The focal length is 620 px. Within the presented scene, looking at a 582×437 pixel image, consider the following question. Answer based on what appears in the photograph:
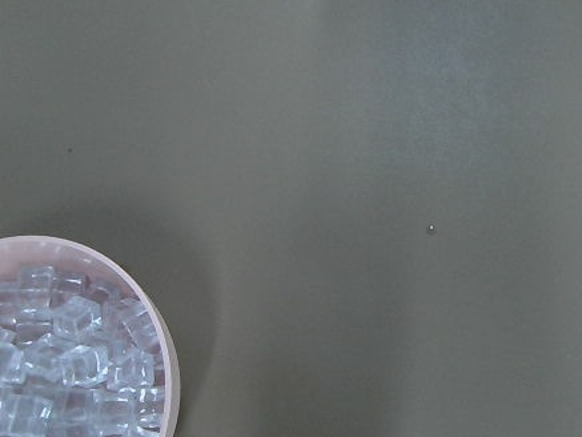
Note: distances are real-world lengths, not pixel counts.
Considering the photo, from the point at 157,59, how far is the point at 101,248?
16.6 cm

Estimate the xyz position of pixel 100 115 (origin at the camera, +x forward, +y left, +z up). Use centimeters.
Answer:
(52.9, 15.8, 8.6)

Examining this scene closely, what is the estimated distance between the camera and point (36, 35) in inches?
22.00

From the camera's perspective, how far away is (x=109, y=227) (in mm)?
502

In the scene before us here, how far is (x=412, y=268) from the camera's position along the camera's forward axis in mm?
452

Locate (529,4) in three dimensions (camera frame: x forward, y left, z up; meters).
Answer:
(0.488, -0.194, 0.175)

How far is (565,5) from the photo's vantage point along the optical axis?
0.482 metres

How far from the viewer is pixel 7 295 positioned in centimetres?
44.0

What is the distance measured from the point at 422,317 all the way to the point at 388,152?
13.0 centimetres

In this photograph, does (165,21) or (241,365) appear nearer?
(241,365)

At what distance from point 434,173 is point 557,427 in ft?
0.655

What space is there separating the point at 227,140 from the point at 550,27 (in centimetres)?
27.6

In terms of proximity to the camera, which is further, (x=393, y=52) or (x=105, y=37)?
(x=105, y=37)

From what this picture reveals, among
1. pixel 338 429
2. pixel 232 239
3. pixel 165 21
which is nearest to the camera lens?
pixel 338 429

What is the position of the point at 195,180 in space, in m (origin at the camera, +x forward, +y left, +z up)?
(0.499, 0.076, 0.030)

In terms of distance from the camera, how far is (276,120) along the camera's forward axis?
0.500m

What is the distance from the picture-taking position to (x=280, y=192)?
0.484 meters

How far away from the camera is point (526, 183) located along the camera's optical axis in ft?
1.483

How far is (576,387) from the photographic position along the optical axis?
1.351ft

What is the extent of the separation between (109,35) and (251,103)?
144 millimetres

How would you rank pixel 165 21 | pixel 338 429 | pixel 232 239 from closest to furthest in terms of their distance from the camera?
pixel 338 429 → pixel 232 239 → pixel 165 21

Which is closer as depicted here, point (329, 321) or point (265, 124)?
point (329, 321)
